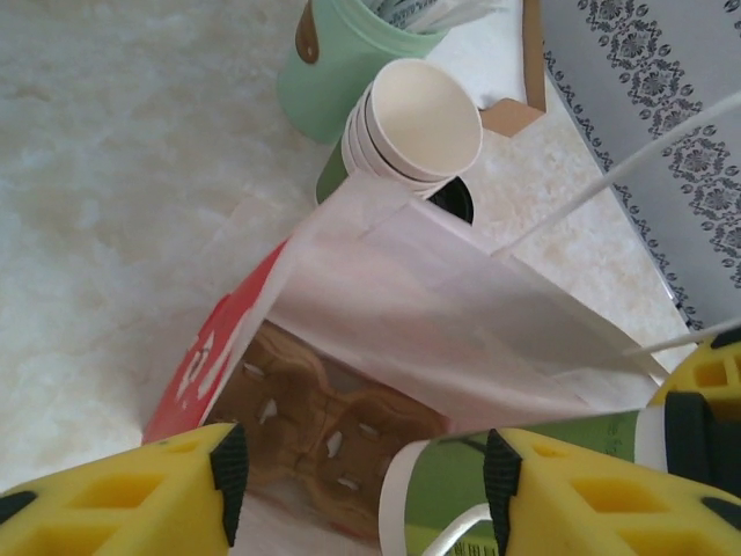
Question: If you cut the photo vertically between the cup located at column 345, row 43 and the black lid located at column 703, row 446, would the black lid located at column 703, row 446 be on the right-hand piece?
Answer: yes

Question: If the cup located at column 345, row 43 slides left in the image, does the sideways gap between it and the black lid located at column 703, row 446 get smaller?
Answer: no

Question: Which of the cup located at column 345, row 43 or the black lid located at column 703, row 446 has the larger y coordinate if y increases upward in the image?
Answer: the cup

